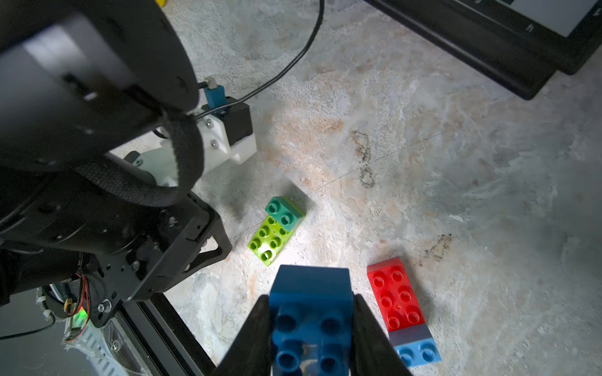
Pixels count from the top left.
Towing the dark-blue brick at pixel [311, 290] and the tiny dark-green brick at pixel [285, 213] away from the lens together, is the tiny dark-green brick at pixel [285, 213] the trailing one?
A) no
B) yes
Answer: A) no
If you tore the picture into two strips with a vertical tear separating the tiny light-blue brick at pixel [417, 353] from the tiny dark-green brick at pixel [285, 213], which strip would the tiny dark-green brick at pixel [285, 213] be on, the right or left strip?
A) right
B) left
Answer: B) left
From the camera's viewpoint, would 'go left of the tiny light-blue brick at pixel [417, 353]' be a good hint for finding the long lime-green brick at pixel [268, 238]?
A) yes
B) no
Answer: A) yes
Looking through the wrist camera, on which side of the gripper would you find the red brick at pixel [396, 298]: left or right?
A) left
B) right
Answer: B) right
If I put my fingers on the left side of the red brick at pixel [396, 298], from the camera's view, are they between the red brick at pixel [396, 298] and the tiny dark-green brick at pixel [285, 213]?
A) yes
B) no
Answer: A) yes
